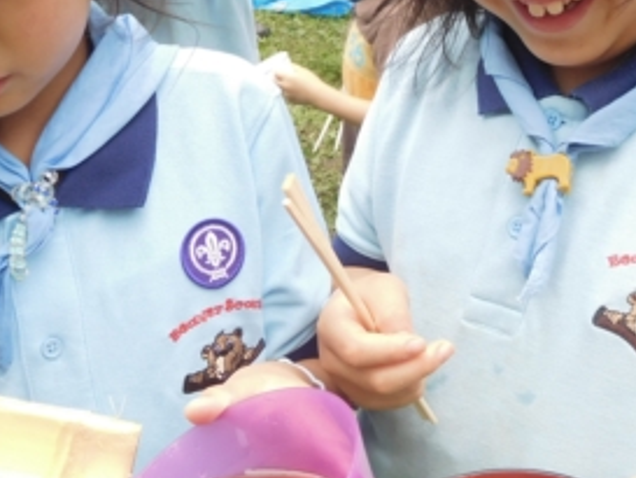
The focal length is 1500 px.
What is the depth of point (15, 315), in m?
0.876
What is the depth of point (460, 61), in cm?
90.9
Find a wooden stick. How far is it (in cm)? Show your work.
Location: (334, 264)
Edges: (283, 180), (429, 420)
Size in pixels = √((429 - 283)² + (420 - 180)²) = 281 px
Actual size ≈ 12.9 cm
Distance from the camera = focal length × actual size / size in pixels = 1500 × 12.9 / 281 = 68.9 cm
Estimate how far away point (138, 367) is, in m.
0.903
